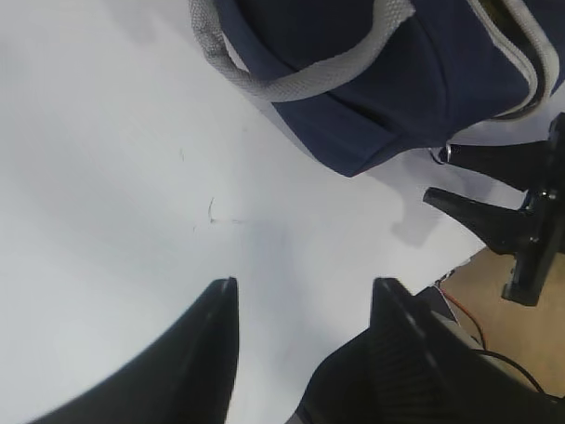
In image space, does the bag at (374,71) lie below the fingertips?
no
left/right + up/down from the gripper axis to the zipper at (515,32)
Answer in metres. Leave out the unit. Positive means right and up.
0.089, 0.066
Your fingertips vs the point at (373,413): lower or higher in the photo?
higher
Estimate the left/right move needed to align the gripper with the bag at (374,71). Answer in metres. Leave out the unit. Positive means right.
0.034
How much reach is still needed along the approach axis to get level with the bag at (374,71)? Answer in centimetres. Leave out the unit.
12.2
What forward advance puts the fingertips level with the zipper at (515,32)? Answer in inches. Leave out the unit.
4.2
